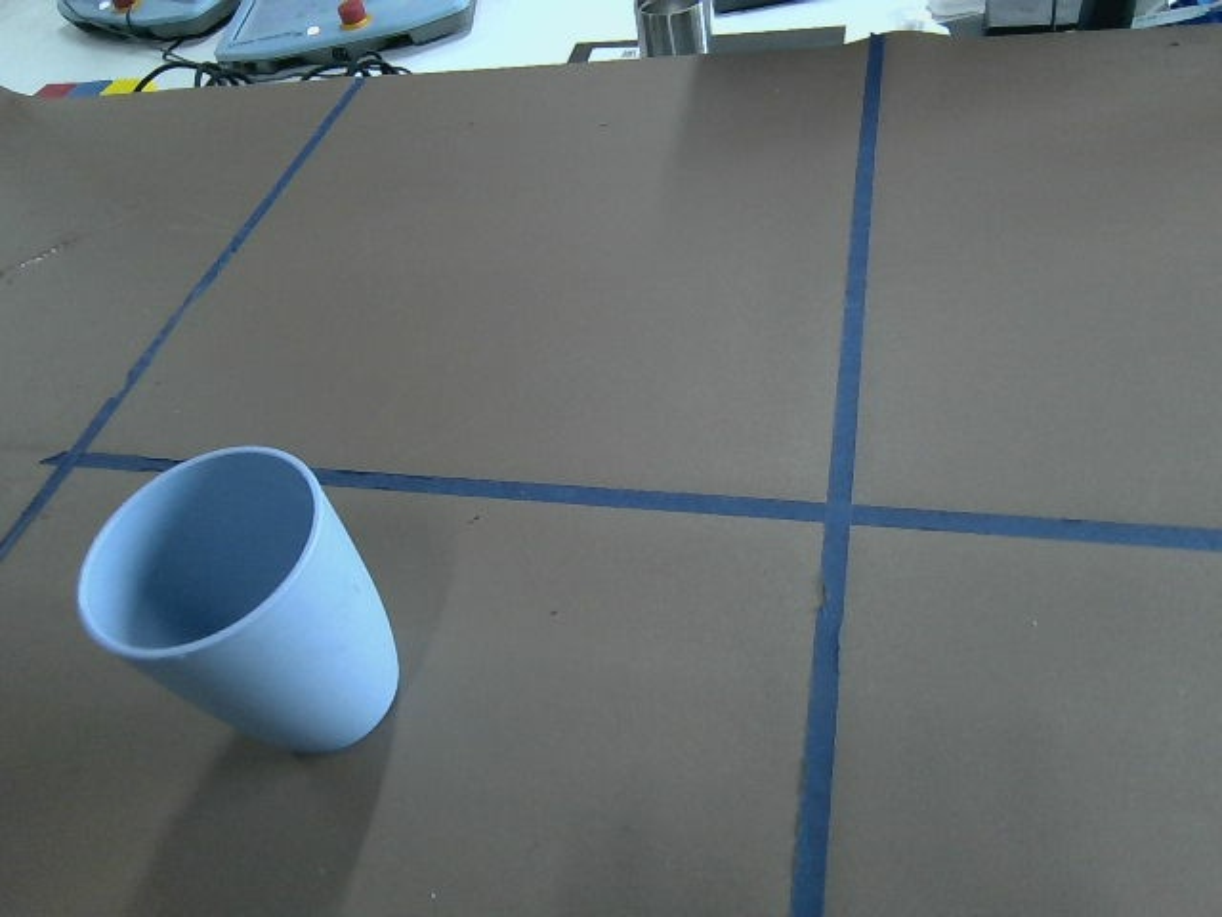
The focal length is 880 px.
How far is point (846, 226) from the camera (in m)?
0.488
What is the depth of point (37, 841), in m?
0.334
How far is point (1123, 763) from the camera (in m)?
0.287
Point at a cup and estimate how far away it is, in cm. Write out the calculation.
Pixel: (226, 581)
Endpoints: (123, 505), (398, 677)
Apparent span = √((398 - 123)² + (677 - 505)²) = 324 px
Physical span ≈ 11.6 cm
Depth = focal length · physical span / apparent span = 880 · 11.6 / 324 = 31.5 cm
